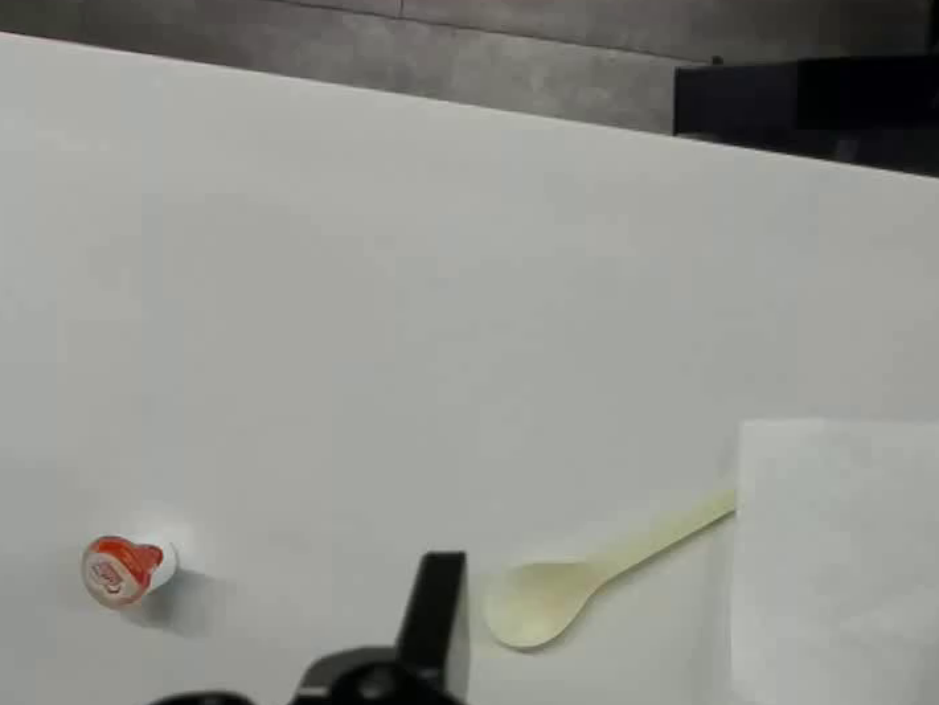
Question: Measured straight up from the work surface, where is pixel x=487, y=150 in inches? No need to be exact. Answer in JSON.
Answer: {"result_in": 0}

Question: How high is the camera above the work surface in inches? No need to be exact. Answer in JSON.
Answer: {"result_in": 16}

